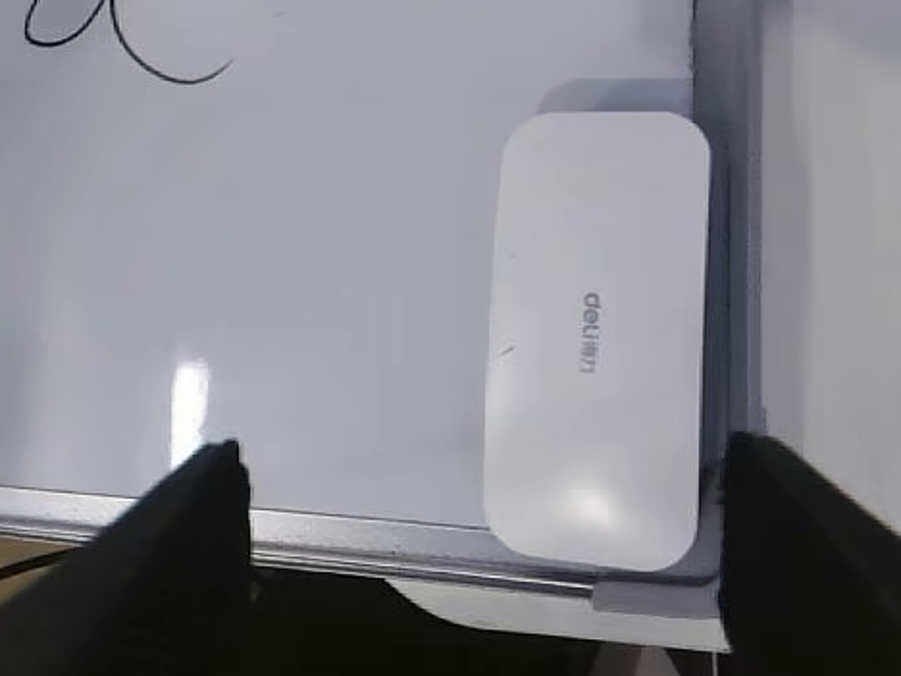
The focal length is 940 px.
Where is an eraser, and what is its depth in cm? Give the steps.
Location: (601, 336)
Endpoints: (587, 564), (606, 112)
Size in pixels = sqrt((606 - 587)**2 + (564 - 112)**2) = 452 px
Physical size ~ 13.2 cm
Depth = focal length * physical size / size in pixels = 940 * 13.2 / 452 = 27.5 cm
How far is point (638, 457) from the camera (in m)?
0.262
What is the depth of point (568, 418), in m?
0.267
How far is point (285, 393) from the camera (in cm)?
33.5
